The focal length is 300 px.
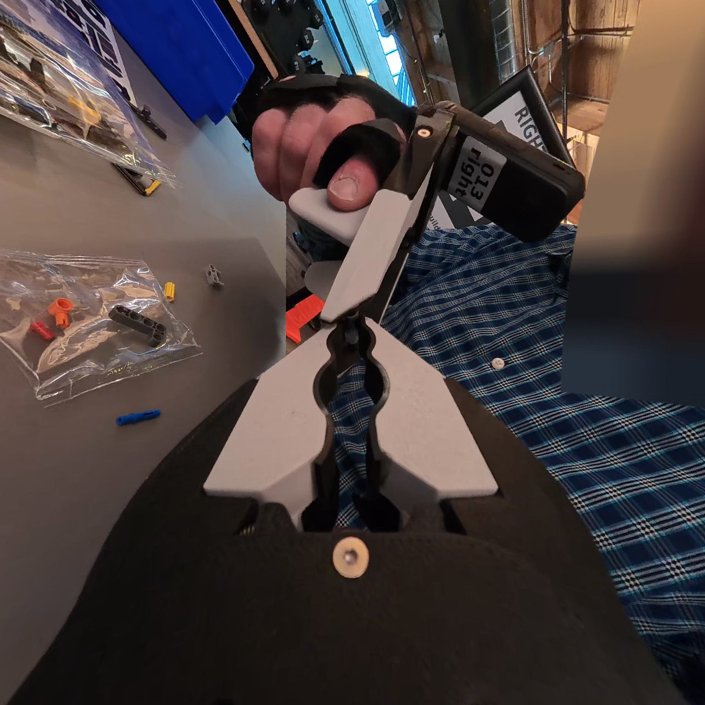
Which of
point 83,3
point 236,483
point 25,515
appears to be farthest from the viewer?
point 83,3

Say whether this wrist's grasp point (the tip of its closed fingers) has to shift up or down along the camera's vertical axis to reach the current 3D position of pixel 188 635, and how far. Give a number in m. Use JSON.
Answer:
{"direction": "down", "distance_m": 0.055}

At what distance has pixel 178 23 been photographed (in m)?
0.370

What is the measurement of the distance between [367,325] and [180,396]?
167 millimetres

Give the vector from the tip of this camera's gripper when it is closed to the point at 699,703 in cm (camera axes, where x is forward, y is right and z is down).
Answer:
(2.0, 20.1, 21.9)

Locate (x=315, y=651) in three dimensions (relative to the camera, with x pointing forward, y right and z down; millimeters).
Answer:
(40, -5, 40)

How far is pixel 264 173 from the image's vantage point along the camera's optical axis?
0.181 metres

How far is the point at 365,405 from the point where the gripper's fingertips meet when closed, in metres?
0.150

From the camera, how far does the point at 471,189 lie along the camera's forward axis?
0.666ft

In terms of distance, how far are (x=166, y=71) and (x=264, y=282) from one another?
313 mm

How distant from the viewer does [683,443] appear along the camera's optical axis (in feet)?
0.666

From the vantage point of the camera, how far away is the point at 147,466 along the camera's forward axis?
0.574 feet

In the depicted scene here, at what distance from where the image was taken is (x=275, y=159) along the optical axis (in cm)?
17.7

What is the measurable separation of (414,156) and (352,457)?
0.221 metres

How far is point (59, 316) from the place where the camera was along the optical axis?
15.9 cm

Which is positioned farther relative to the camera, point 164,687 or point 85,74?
point 85,74

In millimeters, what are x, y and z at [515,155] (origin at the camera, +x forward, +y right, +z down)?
(175, 96, -117)

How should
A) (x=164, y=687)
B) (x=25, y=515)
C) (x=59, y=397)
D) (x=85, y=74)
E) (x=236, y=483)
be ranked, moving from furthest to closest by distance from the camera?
(x=85, y=74) → (x=59, y=397) → (x=25, y=515) → (x=236, y=483) → (x=164, y=687)

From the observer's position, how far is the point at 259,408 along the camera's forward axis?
84mm

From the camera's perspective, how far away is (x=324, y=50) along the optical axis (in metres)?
4.651

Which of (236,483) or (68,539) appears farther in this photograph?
(68,539)

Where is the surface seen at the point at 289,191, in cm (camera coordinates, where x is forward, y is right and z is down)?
(18.6, -4.0, -10.1)

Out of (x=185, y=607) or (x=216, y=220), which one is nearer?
(x=185, y=607)

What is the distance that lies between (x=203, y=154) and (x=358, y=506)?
0.509m

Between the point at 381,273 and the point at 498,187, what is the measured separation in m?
0.128

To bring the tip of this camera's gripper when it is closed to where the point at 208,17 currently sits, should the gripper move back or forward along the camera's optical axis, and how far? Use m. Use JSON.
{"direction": "forward", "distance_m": 0.351}

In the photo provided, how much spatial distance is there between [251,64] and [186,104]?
0.693ft
